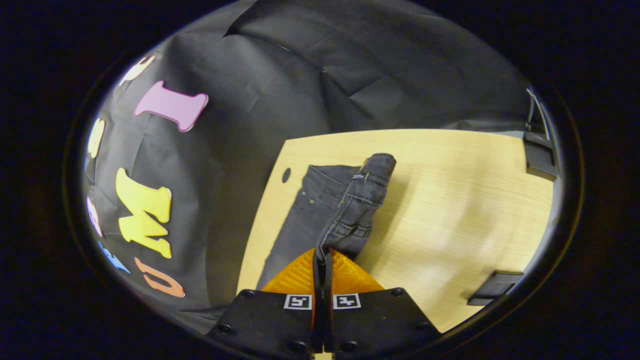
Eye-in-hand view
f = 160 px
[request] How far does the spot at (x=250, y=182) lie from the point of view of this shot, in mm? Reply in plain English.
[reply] Maybe 555mm.
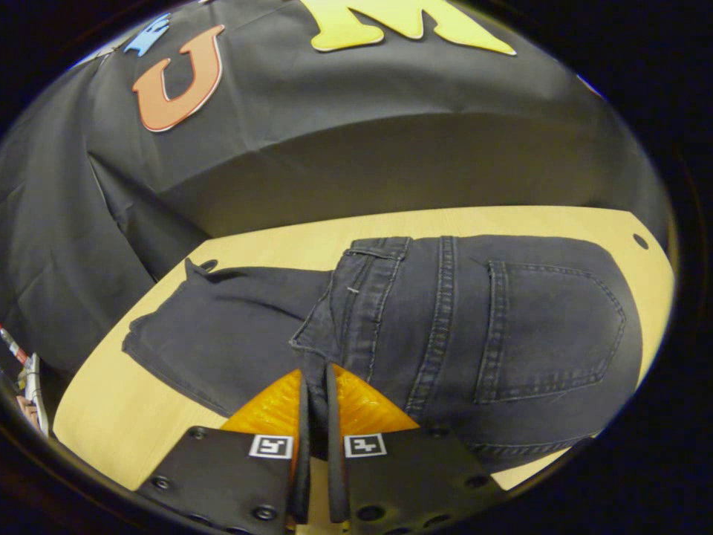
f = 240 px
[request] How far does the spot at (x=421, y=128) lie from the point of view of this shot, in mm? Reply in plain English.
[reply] Maybe 303mm.
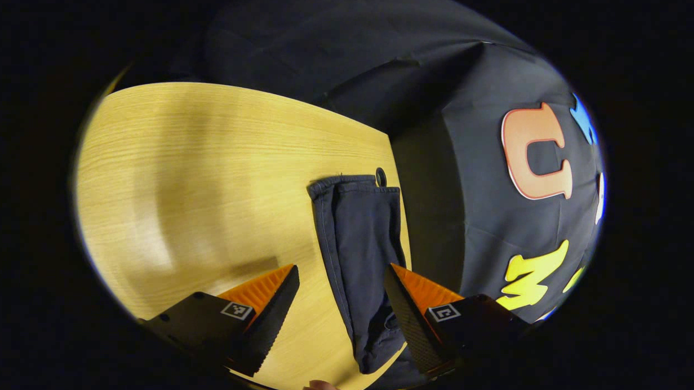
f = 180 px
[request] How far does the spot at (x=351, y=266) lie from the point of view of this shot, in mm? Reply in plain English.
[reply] Maybe 254mm.
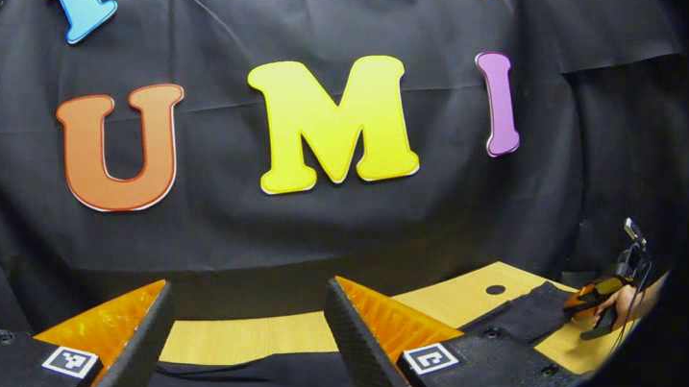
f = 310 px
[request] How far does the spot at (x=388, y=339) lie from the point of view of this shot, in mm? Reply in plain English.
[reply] Maybe 99mm.
